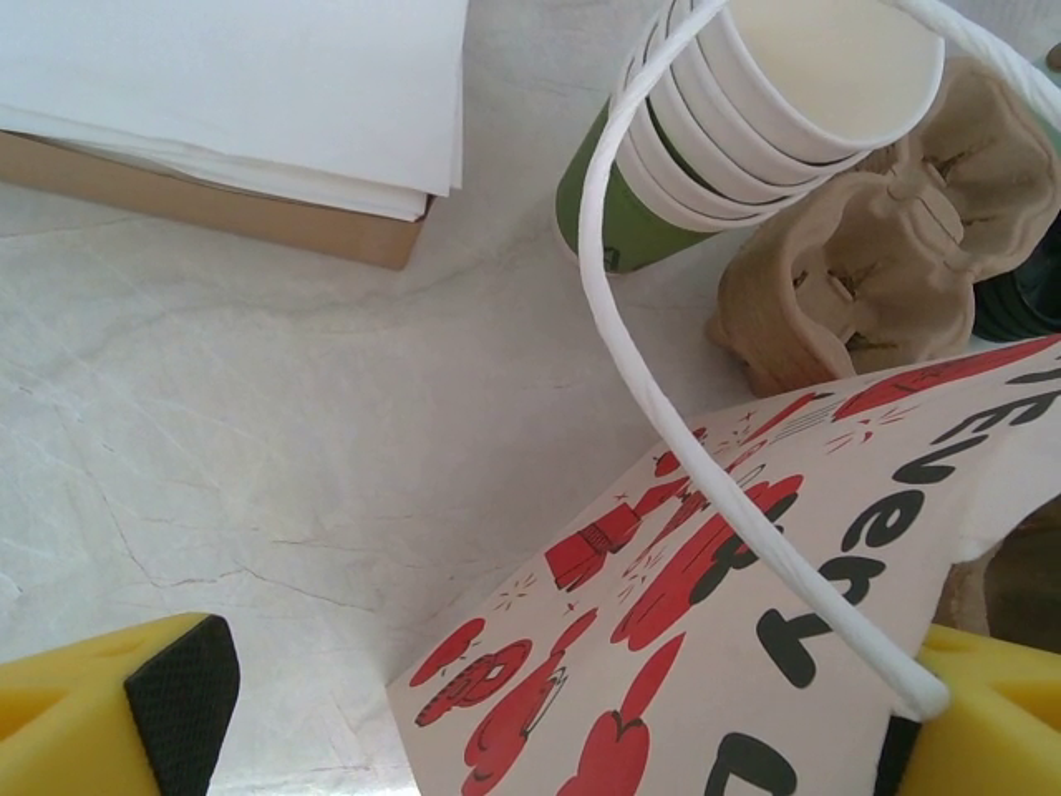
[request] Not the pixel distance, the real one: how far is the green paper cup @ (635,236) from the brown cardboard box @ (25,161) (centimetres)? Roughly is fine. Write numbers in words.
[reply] twenty-five centimetres
